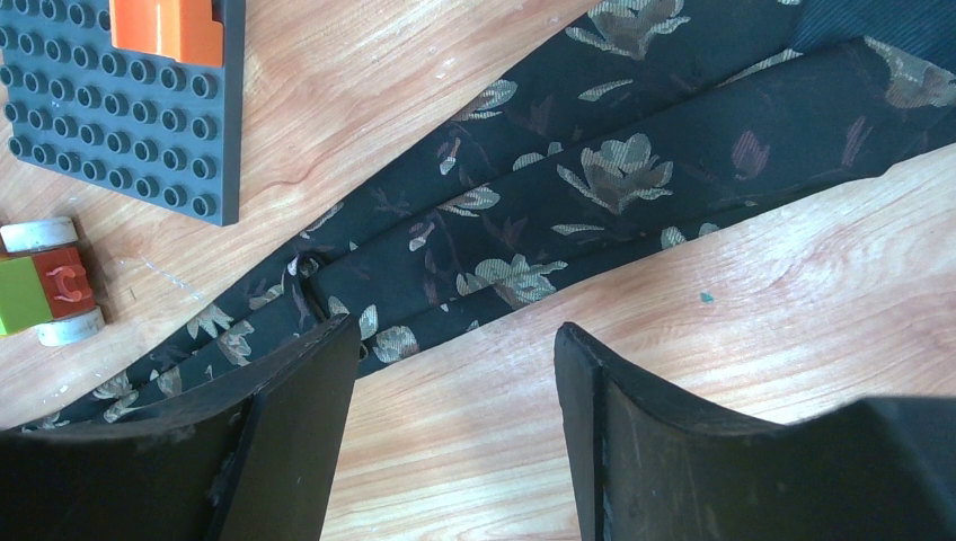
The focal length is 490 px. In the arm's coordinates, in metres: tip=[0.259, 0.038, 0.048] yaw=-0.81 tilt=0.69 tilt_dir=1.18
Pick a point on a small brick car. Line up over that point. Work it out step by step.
Small brick car: pixel (47, 303)
Spot straight below the gripper: (484, 296)
Error right in the image ≈ -0.210 m
Error up in the image ≈ -0.016 m
Image right, in the arm's axes = (cos(yaw), sin(yaw)) = (cos(-0.81), sin(-0.81)) = (0.689, -0.724)
Image up, in the arm's axes = (-sin(yaw), cos(yaw)) = (0.724, 0.689)
Move = error right * image right + error up * image up = -0.210 * (0.689, -0.724) + (-0.016) * (0.724, 0.689) = (-0.156, 0.141) m
Target = tip + move = (0.259, 0.038) + (-0.156, 0.141) = (0.103, 0.179) m
Length of the move = sqrt((-0.156)^2 + 0.141^2) = 0.210 m
Lined up before moving (within 0.02 m)? 0.210 >= 0.02, so no
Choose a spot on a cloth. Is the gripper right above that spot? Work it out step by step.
Cloth: pixel (695, 109)
Spot straight below the gripper: (484, 296)
Error right in the image ≈ 0.064 m
Error up in the image ≈ 0.063 m
Image right, in the arm's axes = (cos(yaw), sin(yaw)) = (cos(-0.81), sin(-0.81)) = (0.689, -0.724)
Image up, in the arm's axes = (-sin(yaw), cos(yaw)) = (0.724, 0.689)
Move = error right * image right + error up * image up = 0.064 * (0.689, -0.724) + 0.063 * (0.724, 0.689) = (0.090, -0.003) m
Target = tip + move = (0.259, 0.038) + (0.090, -0.003) = (0.349, 0.035) m
Length of the move = sqrt(0.090^2 + (-0.003)^2) = 0.090 m
Lined up (within 0.02 m)? 0.090 >= 0.02, so no
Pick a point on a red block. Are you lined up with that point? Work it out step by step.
Red block: pixel (61, 269)
Spot straight below the gripper: (484, 296)
Error right in the image ≈ -0.204 m
Error up in the image ≈ 0.000 m
Image right, in the arm's axes = (cos(yaw), sin(yaw)) = (cos(-0.81), sin(-0.81)) = (0.689, -0.724)
Image up, in the arm's axes = (-sin(yaw), cos(yaw)) = (0.724, 0.689)
Move = error right * image right + error up * image up = -0.204 * (0.689, -0.724) + 0.000 * (0.724, 0.689) = (-0.141, 0.148) m
Target = tip + move = (0.259, 0.038) + (-0.141, 0.148) = (0.118, 0.186) m
Length of the move = sqrt((-0.141)^2 + 0.148^2) = 0.204 m
Lined up (within 0.02 m)? 0.204 >= 0.02, so no
